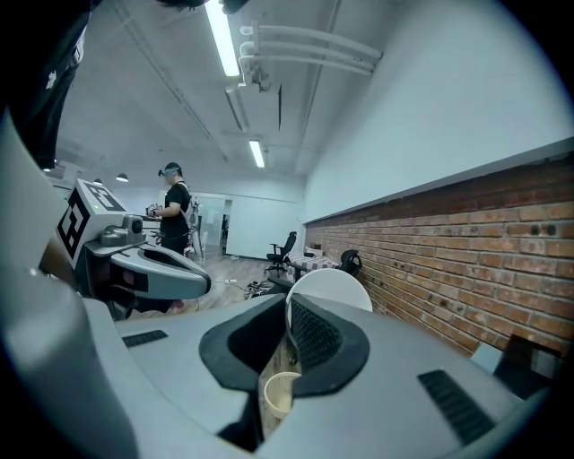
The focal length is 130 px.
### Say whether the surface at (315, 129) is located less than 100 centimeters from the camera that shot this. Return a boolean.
False

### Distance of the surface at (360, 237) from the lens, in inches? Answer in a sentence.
The surface at (360, 237) sits 50.6 inches from the camera.

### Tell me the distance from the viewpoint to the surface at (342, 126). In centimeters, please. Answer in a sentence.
The depth of the surface at (342, 126) is 157.4 centimeters.

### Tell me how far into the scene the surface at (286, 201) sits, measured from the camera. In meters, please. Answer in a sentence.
From the lens, the surface at (286, 201) is about 4.435 meters away.

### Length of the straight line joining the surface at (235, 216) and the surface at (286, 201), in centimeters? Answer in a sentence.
The surface at (286, 201) lies at a distance from the surface at (235, 216) of about 180.3 centimeters.

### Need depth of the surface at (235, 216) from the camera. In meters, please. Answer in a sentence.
From the lens, the surface at (235, 216) is about 4.368 meters away.

